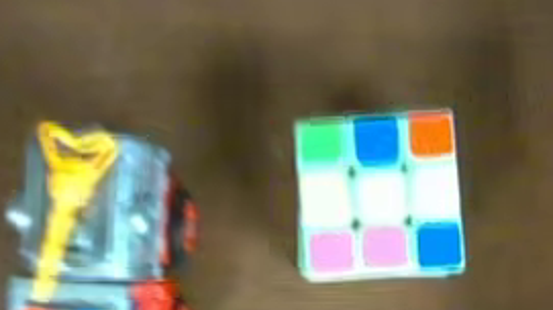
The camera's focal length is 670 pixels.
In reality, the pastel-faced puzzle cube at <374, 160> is 2.2 in wide.
